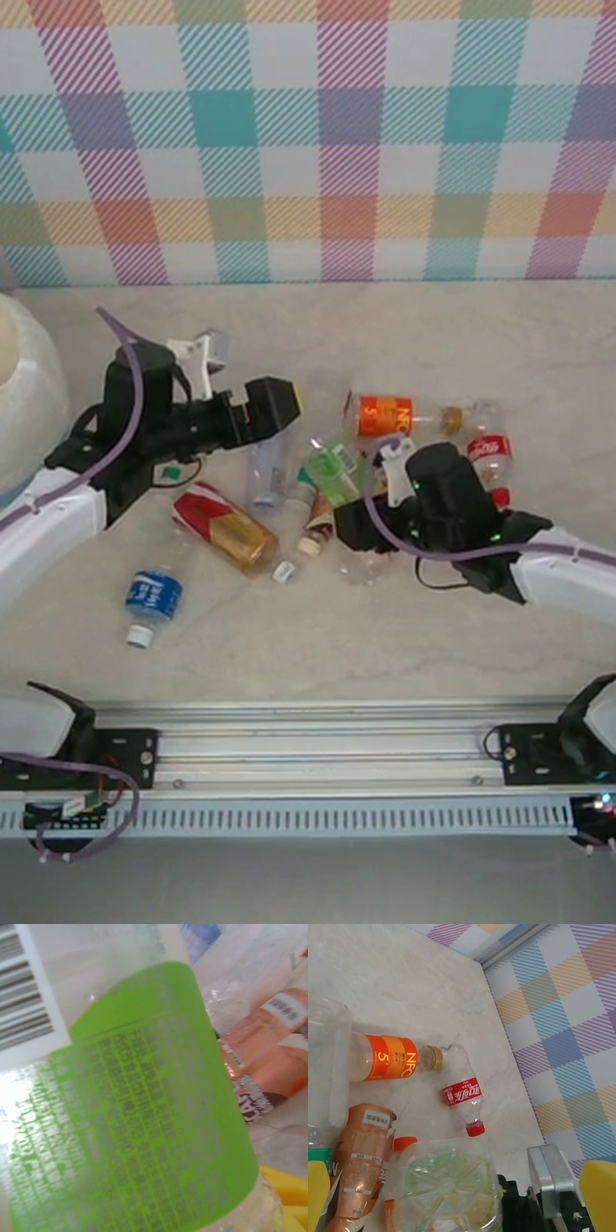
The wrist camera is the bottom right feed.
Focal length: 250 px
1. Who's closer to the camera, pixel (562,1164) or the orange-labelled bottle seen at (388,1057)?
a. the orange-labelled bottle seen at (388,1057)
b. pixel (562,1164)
b.
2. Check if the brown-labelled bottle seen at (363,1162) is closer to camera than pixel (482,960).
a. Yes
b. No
a.
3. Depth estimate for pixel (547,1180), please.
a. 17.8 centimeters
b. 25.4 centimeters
a.
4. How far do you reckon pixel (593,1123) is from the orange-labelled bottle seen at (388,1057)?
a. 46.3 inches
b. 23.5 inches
b.
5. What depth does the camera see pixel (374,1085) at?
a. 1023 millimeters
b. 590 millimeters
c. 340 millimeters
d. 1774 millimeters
c.
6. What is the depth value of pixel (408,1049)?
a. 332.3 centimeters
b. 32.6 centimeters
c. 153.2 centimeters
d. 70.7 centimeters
b.
